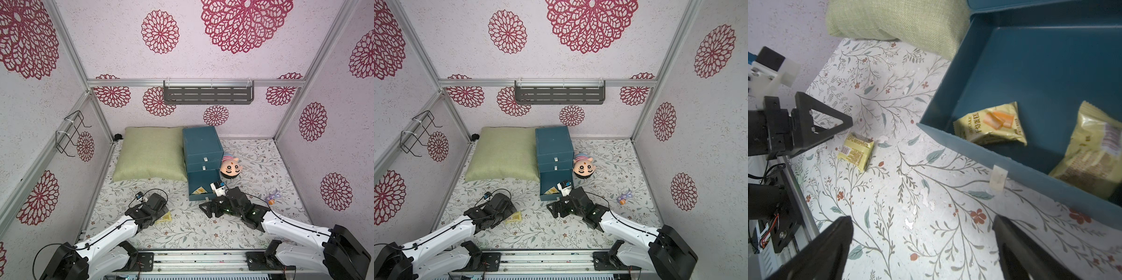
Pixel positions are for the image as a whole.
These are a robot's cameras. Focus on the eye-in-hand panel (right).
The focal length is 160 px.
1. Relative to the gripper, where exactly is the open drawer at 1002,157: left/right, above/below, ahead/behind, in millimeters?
Right 63 millimeters, up 19 millimeters, forward 42 millimeters.
